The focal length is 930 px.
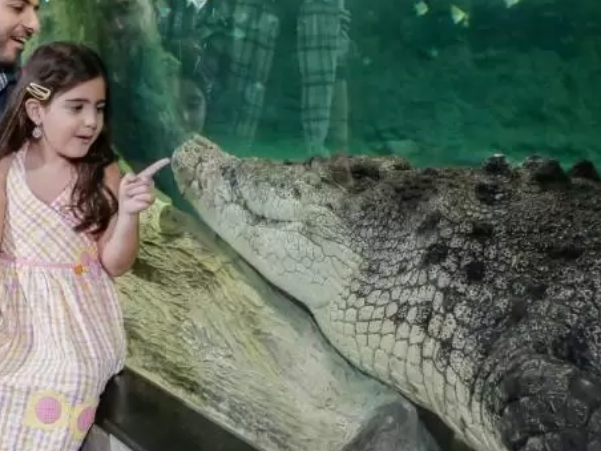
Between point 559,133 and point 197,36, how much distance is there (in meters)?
1.04

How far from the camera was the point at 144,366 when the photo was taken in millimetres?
2166

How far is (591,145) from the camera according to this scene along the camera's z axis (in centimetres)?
116

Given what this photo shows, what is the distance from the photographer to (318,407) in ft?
5.43

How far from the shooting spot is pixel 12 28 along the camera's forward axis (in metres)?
1.97

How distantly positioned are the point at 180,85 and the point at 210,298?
493 mm

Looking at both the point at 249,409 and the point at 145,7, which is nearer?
the point at 249,409

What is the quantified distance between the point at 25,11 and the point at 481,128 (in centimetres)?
113

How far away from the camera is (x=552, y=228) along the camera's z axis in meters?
1.31

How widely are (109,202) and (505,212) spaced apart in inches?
29.8

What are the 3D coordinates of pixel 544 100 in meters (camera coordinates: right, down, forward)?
(0.30, -0.16, 1.18)

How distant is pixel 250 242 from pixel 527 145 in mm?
875

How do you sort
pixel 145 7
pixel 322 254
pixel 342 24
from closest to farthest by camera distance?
1. pixel 342 24
2. pixel 322 254
3. pixel 145 7

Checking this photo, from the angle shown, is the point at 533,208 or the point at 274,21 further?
the point at 274,21

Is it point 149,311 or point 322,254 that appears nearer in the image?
point 322,254

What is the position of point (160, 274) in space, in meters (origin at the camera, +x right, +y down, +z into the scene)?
(-0.34, 0.12, 2.23)

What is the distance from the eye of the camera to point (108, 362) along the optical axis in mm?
1784

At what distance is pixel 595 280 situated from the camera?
126cm

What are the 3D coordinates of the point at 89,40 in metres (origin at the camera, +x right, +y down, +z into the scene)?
(-0.59, -0.51, 2.51)

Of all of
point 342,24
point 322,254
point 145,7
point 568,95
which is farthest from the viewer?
point 145,7

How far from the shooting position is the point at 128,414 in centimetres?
184

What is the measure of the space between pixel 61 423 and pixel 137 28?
1020 millimetres

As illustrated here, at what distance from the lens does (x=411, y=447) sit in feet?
4.99
